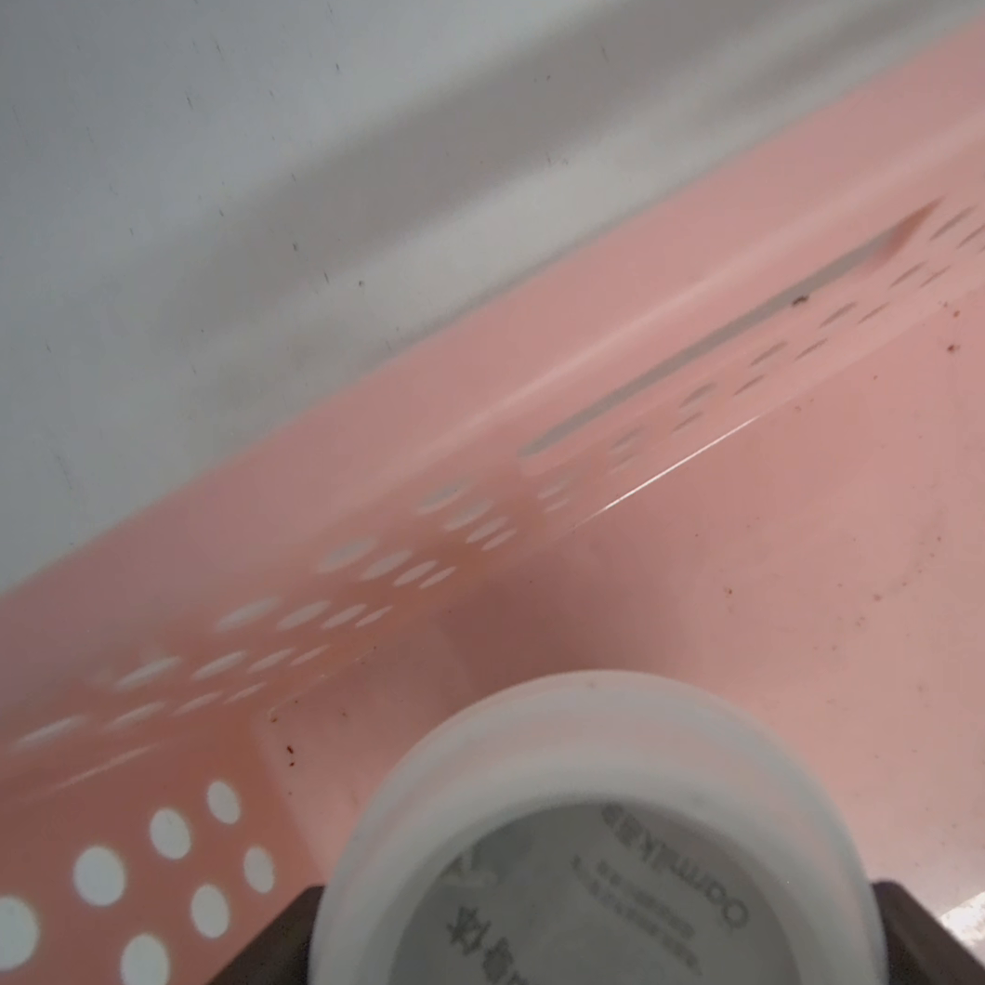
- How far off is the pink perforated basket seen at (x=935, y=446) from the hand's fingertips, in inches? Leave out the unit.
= 5.1
